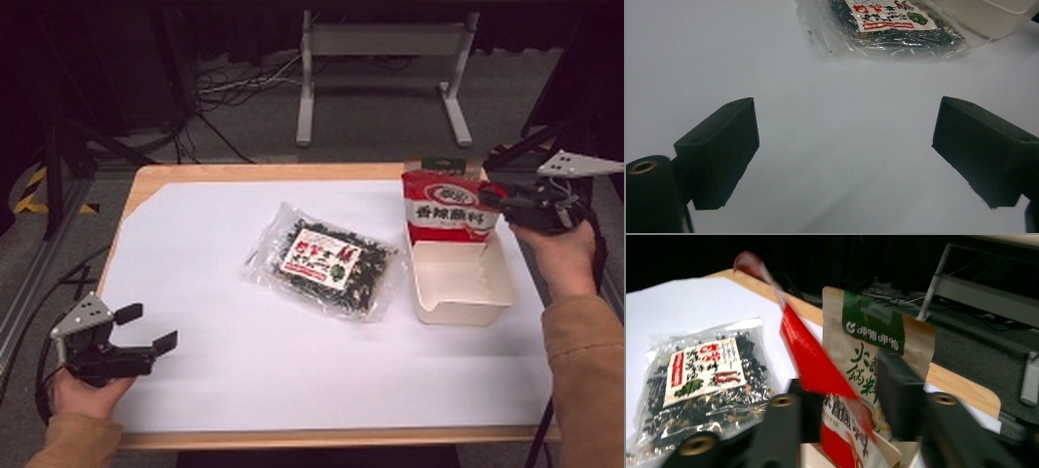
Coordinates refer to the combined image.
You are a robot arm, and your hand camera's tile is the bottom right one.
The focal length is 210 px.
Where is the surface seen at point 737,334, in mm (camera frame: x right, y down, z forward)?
(-176, -32, 392)

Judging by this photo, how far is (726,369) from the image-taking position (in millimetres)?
315

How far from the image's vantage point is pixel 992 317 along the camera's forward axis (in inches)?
68.70

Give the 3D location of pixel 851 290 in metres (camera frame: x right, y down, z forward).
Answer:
(0.164, -0.519, 1.805)

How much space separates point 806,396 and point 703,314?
48.5cm

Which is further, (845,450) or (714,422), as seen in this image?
(714,422)

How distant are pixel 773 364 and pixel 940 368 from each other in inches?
12.06

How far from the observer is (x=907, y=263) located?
6.228ft

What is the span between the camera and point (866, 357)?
0.206 m

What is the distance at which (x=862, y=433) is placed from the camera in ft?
0.519

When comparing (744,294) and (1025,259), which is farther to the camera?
(1025,259)

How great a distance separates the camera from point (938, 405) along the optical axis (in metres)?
0.064

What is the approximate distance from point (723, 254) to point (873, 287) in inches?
52.60

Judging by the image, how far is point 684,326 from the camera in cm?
42.9

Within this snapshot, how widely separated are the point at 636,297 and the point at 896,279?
197.2cm

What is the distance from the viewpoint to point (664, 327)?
1.387 ft

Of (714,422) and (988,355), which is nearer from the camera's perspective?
(714,422)
